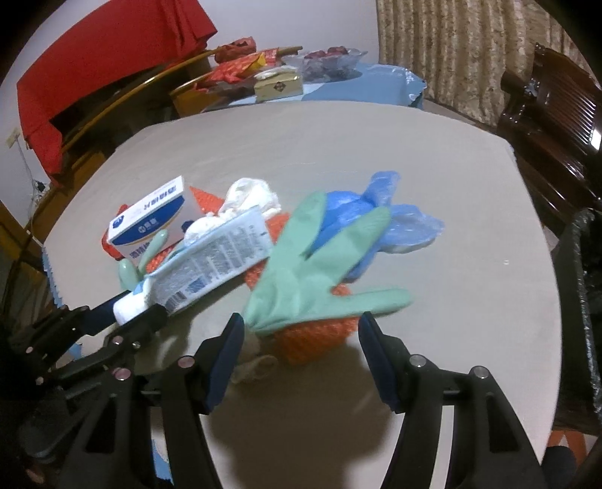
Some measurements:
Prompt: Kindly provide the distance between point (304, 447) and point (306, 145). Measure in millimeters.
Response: 361

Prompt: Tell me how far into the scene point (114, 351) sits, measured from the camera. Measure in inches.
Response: 3.3

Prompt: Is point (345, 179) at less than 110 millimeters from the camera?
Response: no

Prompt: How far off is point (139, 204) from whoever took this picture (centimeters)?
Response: 19.3

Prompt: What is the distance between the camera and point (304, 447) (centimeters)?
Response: 12.1

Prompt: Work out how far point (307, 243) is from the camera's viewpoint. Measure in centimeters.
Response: 16.9

